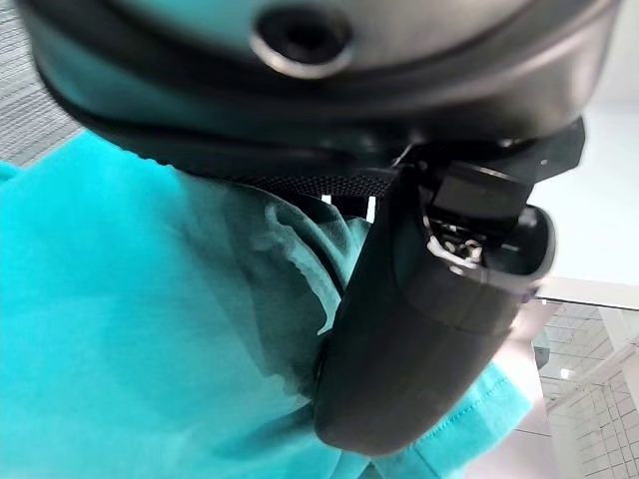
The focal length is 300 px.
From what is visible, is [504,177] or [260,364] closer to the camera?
[504,177]

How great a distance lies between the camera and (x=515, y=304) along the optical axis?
0.228ft

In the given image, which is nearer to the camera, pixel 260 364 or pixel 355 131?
pixel 355 131

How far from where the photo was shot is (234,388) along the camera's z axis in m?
0.09

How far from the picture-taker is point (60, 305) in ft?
0.30

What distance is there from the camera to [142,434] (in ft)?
0.30

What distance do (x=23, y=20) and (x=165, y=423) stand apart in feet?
0.44

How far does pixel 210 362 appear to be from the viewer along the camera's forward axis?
9.4 cm

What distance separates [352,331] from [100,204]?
0.09 m

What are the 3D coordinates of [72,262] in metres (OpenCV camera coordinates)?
(-0.084, 0.004, 0.097)

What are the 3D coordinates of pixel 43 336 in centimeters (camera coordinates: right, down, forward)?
(-8.6, 2.5, 8.9)

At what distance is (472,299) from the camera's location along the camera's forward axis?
0.220 feet

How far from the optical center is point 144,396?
0.09m

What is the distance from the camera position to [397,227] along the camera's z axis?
0.07 metres

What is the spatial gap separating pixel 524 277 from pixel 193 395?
0.10 metres

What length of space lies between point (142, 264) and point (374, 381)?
81 millimetres

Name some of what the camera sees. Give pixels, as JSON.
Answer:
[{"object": "teal cloth", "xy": [150, 339]}]
